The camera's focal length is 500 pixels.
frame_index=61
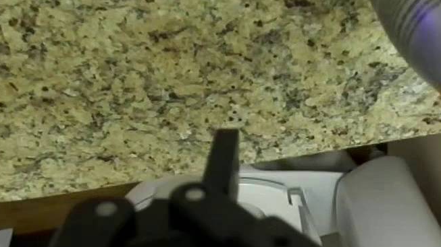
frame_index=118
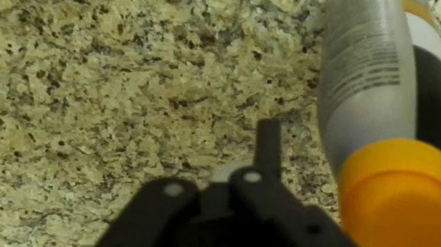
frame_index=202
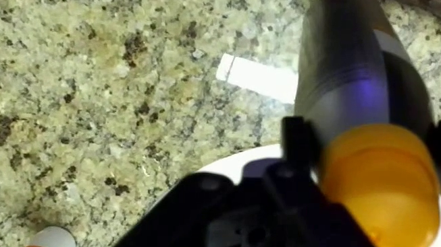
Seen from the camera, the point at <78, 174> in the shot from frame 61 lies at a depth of 449 millimetres.
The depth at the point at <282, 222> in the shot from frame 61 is 98 millimetres.
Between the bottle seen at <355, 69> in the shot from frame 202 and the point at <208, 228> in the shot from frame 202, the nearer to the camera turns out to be the point at <208, 228> in the shot from frame 202.
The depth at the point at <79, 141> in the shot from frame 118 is 377 millimetres.
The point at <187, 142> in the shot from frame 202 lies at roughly 390 millimetres from the camera.
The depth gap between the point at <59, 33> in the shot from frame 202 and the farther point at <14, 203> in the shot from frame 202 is 72 millimetres.
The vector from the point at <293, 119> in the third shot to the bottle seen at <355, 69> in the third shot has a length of 32 millimetres.
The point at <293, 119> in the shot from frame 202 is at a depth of 158 millimetres.
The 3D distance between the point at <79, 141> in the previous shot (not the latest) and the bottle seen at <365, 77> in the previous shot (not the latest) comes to 261 millimetres.
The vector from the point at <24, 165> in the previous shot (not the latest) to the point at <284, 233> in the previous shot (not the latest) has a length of 343 millimetres.
